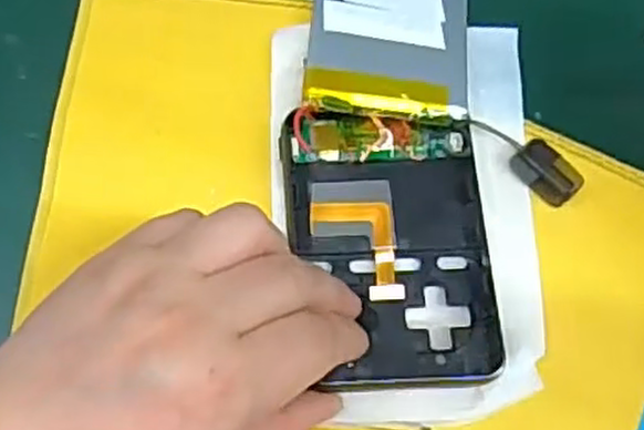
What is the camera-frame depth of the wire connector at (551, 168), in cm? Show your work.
Edges: (521, 146), (572, 197)
Physical span across the line of sight ≈ 2.8 cm
Span in pixels = √((572 - 521)² + (197 - 146)²) = 72 px
Focal length ≈ 800 px
Distance = focal length × physical span / span in pixels = 800 × 2.8 / 72 = 31.1 cm
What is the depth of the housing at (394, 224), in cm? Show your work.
Edges: (368, 115), (411, 387)
Physical span across the line of sight ≈ 10.3 cm
Span in pixels = √((411 - 368)² + (387 - 115)²) = 275 px
Distance = focal length × physical span / span in pixels = 800 × 10.3 / 275 = 30.0 cm
